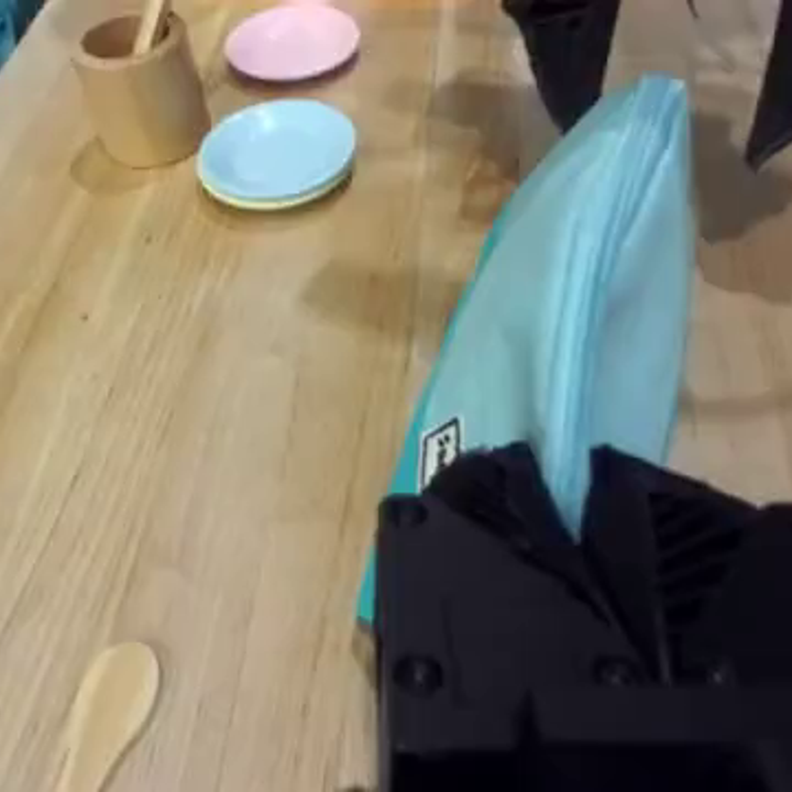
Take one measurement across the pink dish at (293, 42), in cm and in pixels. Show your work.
Physical size ≈ 8.0 cm
Opposite edges: (225, 50), (360, 35)
Apparent size = √((360 - 225)² + (50 - 35)²) = 136 px
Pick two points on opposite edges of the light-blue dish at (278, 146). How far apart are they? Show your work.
Physical size ≈ 7.8 cm
Opposite edges: (199, 156), (355, 143)
Apparent size = √((355 - 199)² + (156 - 143)²) = 157 px
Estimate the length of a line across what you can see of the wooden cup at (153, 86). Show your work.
Physical size ≈ 5.6 cm
Opposite edges: (89, 105), (197, 74)
Apparent size = √((197 - 89)² + (105 - 74)²) = 112 px
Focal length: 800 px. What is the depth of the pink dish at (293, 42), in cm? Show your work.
Distance = focal length · physical size / apparent size = 800 · 8.0 / 136 = 47.1 cm
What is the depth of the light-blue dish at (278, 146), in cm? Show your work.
Distance = focal length · physical size / apparent size = 800 · 7.8 / 157 = 39.7 cm
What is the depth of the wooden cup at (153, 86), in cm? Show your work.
Distance = focal length · physical size / apparent size = 800 · 5.6 / 112 = 40.0 cm
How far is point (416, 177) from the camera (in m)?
0.399
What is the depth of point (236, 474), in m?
0.300
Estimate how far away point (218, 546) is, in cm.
28.2
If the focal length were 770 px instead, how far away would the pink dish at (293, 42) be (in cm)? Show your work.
Distance = focal length · physical size / apparent size = 770 · 8.0 / 136 = 45.3 cm
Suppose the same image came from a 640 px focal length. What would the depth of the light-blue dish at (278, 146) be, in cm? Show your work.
Distance = focal length · physical size / apparent size = 640 · 7.8 / 157 = 31.8 cm
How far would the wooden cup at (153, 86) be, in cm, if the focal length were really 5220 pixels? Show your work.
Distance = focal length · physical size / apparent size = 5220 · 5.6 / 112 = 261.0 cm
